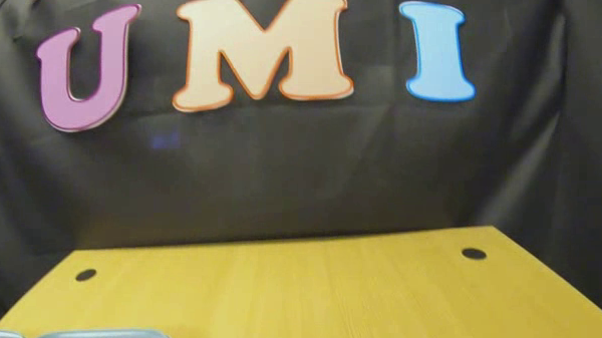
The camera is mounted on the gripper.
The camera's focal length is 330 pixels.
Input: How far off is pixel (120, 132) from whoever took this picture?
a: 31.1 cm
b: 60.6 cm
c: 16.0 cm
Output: b: 60.6 cm
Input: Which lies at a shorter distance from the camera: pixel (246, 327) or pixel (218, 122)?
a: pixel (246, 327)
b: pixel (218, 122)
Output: a: pixel (246, 327)
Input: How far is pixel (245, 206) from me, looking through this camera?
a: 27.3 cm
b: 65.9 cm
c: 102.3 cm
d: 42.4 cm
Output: b: 65.9 cm
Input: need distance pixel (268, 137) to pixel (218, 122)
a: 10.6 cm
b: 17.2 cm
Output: a: 10.6 cm
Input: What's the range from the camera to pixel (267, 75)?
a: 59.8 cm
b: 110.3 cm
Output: a: 59.8 cm
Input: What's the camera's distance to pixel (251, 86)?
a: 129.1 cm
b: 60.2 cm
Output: b: 60.2 cm
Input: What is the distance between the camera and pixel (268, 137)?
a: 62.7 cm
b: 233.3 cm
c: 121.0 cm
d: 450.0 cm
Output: a: 62.7 cm
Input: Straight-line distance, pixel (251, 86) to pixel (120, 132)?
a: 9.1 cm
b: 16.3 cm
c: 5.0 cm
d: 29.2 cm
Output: d: 29.2 cm
